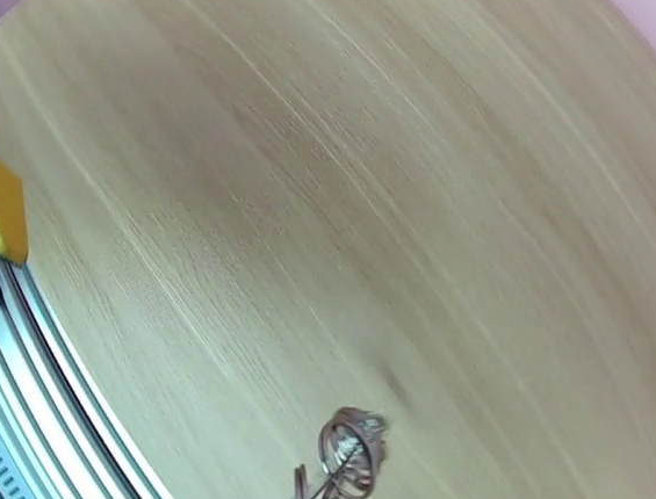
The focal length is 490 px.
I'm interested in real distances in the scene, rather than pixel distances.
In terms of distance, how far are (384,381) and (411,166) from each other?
0.578 ft

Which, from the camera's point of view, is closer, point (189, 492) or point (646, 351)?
point (189, 492)

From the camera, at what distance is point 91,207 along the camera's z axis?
395 millimetres

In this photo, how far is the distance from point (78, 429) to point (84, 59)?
36.1 cm

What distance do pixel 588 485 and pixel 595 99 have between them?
1.218ft

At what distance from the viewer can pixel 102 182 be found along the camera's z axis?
399 mm

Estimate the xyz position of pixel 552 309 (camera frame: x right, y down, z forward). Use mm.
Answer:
(191, 46, 381)

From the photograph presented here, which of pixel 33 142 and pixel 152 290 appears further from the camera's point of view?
pixel 33 142

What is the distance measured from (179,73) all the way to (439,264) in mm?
289

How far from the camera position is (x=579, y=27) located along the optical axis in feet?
1.46

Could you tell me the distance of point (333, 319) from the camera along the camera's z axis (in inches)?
14.87

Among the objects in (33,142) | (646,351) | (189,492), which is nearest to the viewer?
(189,492)

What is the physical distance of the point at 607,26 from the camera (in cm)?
44.7

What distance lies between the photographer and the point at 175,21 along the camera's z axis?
1.425 feet

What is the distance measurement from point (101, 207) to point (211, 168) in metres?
0.10

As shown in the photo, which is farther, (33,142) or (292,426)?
(33,142)

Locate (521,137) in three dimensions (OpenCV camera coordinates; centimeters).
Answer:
(17.6, -10.5, 41.2)

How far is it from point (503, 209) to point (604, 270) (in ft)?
0.37

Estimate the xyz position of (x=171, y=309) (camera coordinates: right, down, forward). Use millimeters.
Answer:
(-125, 46, 378)

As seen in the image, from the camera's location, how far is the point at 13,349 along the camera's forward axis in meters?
0.37

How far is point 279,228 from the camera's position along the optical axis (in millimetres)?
392

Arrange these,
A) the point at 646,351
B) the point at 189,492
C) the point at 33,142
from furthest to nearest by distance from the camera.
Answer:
1. the point at 33,142
2. the point at 646,351
3. the point at 189,492

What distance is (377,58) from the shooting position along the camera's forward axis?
1.395 feet
